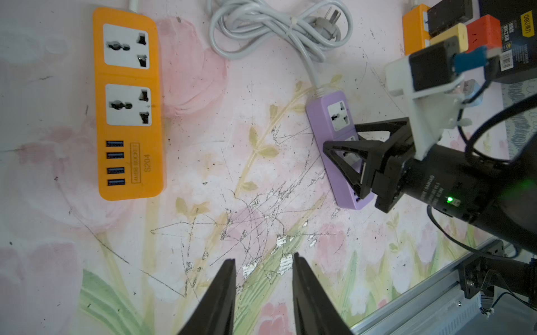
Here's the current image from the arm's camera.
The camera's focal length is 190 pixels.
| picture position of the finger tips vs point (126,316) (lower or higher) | higher |
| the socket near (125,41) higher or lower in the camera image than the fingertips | higher |
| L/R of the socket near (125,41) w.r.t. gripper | left |
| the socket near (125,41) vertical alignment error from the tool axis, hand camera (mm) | up: 104 |
